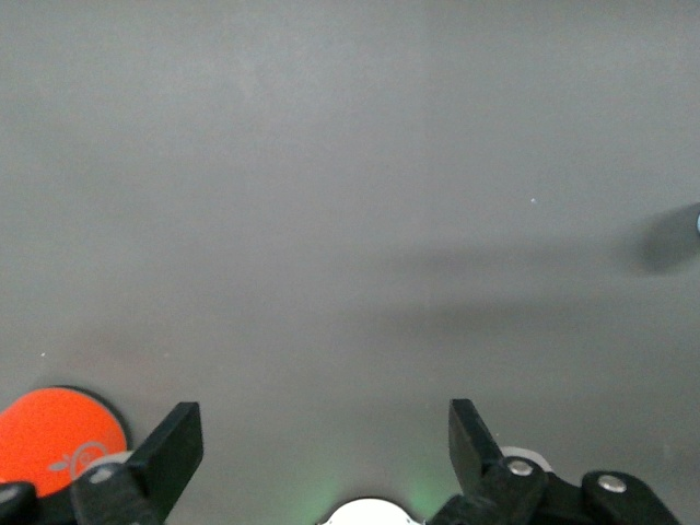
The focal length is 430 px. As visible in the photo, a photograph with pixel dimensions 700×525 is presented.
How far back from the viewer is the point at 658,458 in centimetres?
64.7

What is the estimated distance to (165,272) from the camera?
0.580 m

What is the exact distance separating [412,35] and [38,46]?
44.4cm

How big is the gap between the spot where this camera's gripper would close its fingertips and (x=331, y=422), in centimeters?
51.0

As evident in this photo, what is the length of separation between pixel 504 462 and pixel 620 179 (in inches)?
21.14

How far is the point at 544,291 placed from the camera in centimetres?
57.4

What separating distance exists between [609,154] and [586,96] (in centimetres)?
7.7

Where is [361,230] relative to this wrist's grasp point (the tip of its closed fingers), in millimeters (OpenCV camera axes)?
(21, -111, 391)

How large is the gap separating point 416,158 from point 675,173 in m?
0.324

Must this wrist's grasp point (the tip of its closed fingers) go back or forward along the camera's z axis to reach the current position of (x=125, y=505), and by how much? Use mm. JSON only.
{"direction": "back", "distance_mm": 72}

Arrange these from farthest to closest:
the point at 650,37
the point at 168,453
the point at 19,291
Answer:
the point at 19,291 > the point at 650,37 > the point at 168,453

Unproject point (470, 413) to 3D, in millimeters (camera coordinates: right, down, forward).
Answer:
(38, 47, 135)

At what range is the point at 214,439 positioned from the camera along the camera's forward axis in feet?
2.158

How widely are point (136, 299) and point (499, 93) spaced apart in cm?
54.9

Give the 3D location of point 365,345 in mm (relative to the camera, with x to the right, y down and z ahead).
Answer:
(18, 111, 604)

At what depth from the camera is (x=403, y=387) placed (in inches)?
24.48

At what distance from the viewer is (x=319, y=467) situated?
668 millimetres

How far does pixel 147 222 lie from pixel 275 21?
0.300 meters

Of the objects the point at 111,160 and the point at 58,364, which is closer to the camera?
the point at 111,160

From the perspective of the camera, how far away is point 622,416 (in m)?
0.627

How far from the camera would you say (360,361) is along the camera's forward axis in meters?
0.612

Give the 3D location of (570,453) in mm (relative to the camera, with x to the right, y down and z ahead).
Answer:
(335, 287, 648)

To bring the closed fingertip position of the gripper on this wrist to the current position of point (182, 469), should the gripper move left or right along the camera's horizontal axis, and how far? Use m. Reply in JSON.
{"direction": "left", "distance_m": 0.045}

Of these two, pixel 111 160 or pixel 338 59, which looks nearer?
pixel 338 59

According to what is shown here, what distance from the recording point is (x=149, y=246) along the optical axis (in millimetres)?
570

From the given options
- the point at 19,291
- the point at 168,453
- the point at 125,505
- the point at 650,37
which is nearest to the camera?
the point at 125,505
